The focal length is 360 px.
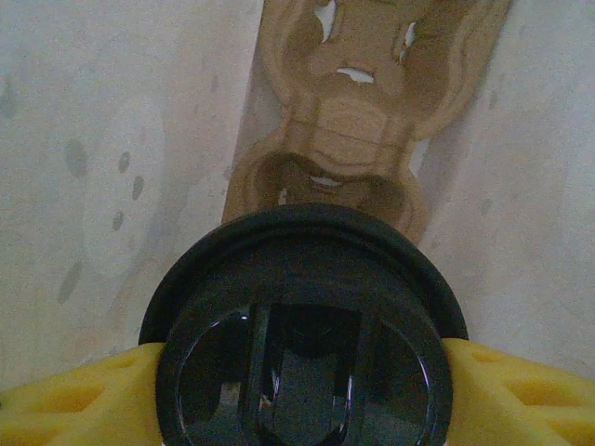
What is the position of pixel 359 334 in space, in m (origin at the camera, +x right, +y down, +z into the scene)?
(0.013, 0.024, 0.078)

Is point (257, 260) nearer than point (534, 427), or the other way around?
point (534, 427)

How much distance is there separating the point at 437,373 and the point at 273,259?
44mm

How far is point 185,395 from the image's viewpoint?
0.079 m

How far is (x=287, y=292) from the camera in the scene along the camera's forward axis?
7.7 centimetres

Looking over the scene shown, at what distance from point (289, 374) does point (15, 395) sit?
0.172 feet

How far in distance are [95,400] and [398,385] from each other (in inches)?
2.41

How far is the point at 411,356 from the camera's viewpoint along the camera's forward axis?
0.259ft

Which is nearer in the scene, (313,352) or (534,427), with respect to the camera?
(534,427)

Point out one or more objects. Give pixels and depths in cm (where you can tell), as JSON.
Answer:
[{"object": "takeout coffee", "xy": [307, 325], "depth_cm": 7.9}, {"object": "brown cardboard insert", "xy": [353, 121]}]

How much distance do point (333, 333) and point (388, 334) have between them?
0.46 inches

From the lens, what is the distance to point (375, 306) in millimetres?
77

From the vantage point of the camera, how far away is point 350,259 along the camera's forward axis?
0.292 ft

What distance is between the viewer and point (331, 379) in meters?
0.082

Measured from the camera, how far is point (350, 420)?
8.3 centimetres

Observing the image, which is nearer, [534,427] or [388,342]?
[534,427]

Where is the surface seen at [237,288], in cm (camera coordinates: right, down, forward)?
(-1.3, 1.4, 7.7)

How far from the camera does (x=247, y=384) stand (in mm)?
81
